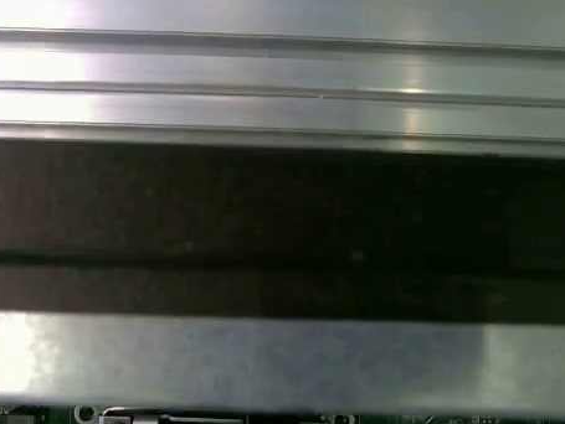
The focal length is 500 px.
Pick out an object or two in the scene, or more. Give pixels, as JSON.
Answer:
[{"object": "case wall", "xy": [244, 353]}]

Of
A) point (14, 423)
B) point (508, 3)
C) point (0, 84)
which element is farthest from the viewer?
point (508, 3)

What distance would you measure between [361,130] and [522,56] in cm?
7.9

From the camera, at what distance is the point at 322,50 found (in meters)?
0.219

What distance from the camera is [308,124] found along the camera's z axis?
0.715ft

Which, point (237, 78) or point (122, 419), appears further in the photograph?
point (237, 78)

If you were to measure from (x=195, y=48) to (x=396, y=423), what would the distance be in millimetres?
172

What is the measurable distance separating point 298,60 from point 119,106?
8.0 centimetres

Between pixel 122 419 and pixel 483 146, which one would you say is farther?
pixel 483 146

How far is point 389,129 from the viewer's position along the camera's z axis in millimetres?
221

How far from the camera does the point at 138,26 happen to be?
209 mm

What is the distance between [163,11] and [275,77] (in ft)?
0.183

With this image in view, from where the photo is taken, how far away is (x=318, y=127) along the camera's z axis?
21.8 centimetres

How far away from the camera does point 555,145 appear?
229 millimetres

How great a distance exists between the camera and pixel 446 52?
0.224 m

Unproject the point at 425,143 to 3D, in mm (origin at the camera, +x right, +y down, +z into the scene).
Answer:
(63, -30, 224)

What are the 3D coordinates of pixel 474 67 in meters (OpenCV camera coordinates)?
(0.084, -0.064, 0.225)

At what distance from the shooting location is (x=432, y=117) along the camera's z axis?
224 mm
